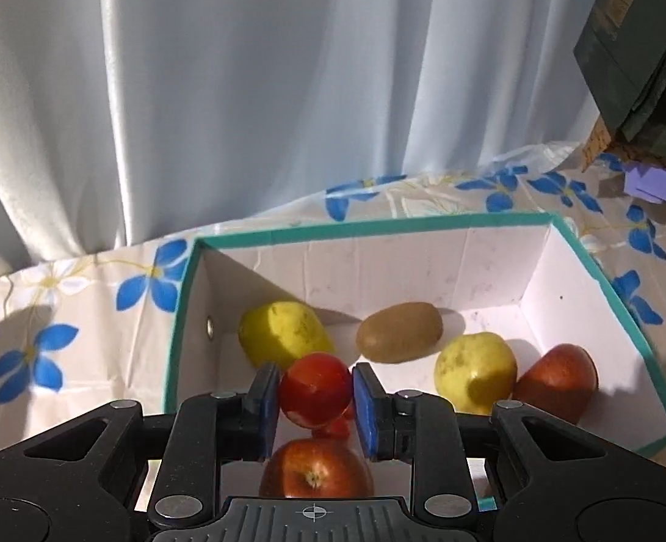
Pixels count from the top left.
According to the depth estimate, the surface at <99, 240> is 464 mm from the camera.
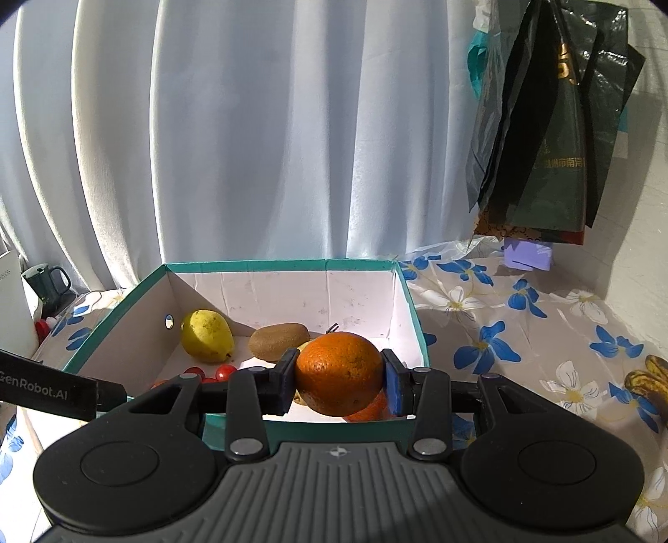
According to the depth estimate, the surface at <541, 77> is 242 mm from the camera.
